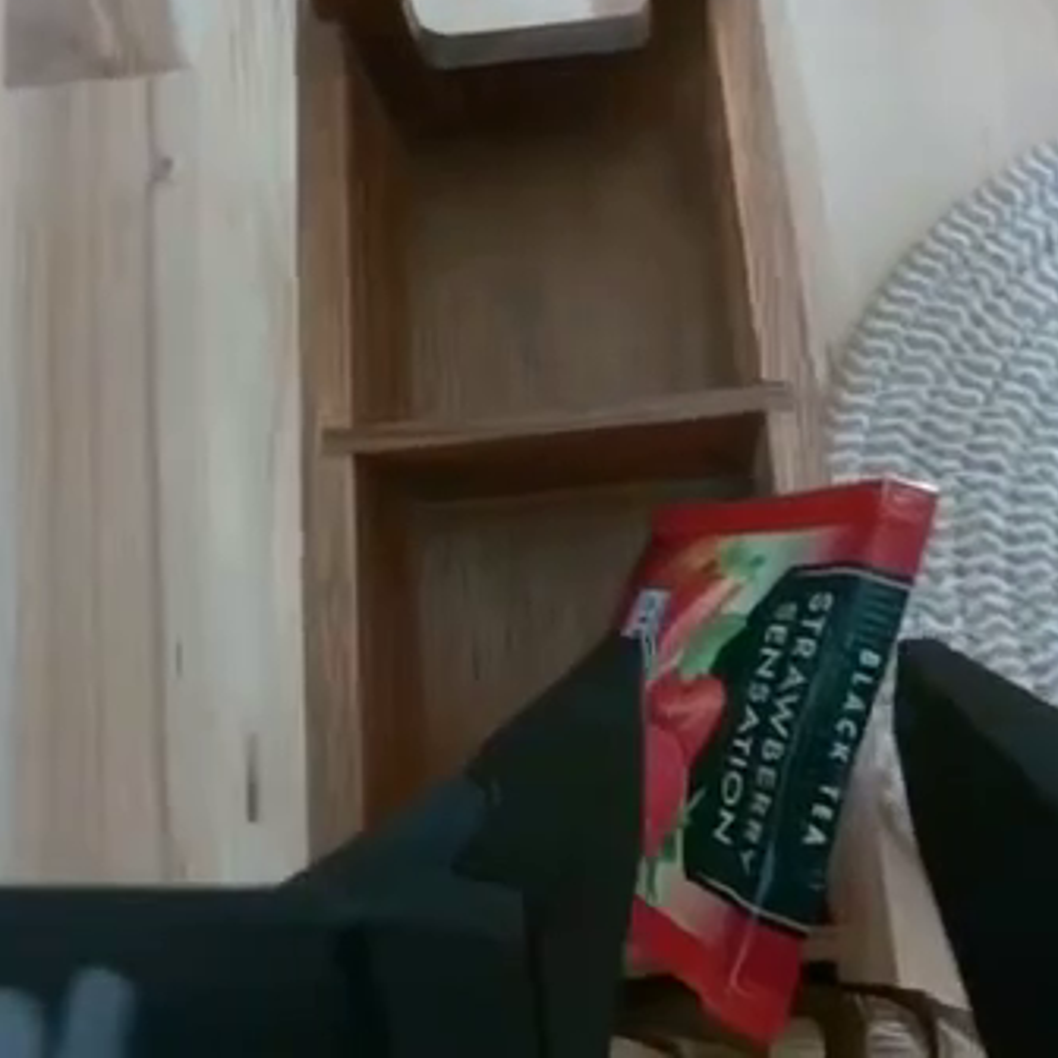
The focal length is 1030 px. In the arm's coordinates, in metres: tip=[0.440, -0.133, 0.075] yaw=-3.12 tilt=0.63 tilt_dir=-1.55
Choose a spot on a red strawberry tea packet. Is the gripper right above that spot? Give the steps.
Red strawberry tea packet: at (763, 750)
Where the gripper would land: (758, 686)
Gap right in the image ≈ 0.000 m
Gap up in the image ≈ -0.007 m
Image right, in the arm's axes = (cos(yaw), sin(yaw)) = (cos(-3.12), sin(-3.12)) = (-1.000, -0.022)
Image up, in the arm's axes = (-sin(yaw), cos(yaw)) = (0.022, -1.000)
Move = gap right * image right + gap up * image up = 0.000 * (-1.000, -0.022) + (-0.007) * (0.022, -1.000) = (0.000, 0.007) m
New position = tip + move = (0.440, -0.133) + (0.000, 0.007) = (0.440, -0.126) m
Length of the move = sqrt(0.000^2 + 0.007^2) = 0.007 m
Lined up (within 0.02 m)? 0.007 < 0.02, so yes
